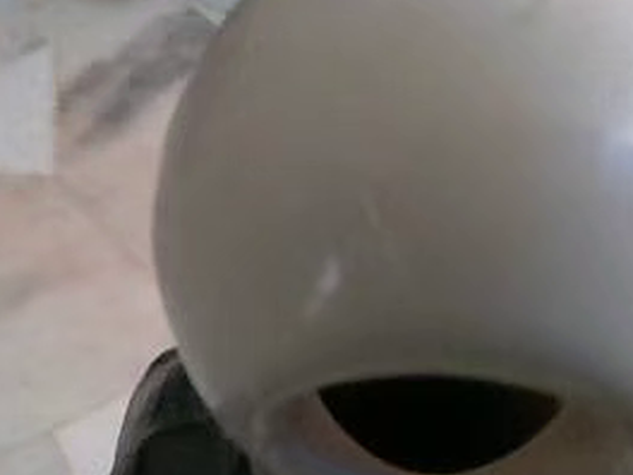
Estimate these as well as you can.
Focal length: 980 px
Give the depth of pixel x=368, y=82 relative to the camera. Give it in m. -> 0.060 meters, roughly.
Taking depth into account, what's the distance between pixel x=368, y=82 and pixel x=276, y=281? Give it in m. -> That's roughly 0.013 meters.
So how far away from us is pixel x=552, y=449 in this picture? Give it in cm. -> About 6.2 centimeters.
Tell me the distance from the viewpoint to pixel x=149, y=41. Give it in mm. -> Approximately 1218 millimeters.
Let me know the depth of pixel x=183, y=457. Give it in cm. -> It's roughly 7.0 centimeters from the lens.
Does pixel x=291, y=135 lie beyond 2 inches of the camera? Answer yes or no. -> Yes
